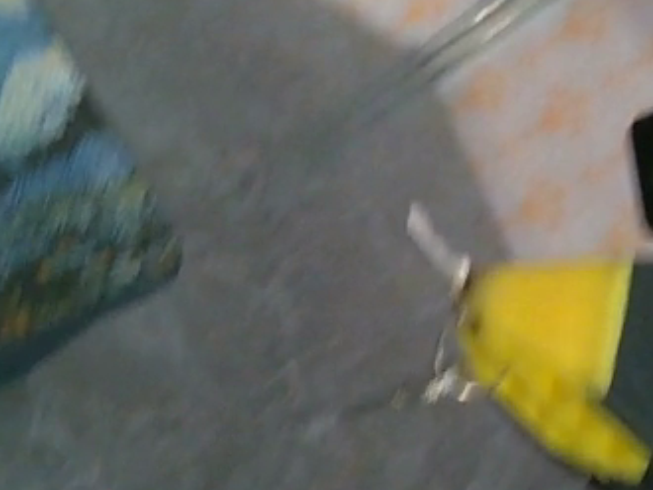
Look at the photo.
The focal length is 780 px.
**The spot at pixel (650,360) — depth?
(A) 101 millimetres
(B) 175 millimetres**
B

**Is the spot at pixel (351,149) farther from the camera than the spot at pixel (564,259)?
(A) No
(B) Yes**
A

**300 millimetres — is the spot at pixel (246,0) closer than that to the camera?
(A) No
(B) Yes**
A

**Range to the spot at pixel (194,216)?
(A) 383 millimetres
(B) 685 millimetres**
A

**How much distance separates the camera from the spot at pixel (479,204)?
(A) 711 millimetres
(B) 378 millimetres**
A

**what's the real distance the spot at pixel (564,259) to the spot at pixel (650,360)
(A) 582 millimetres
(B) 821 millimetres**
A

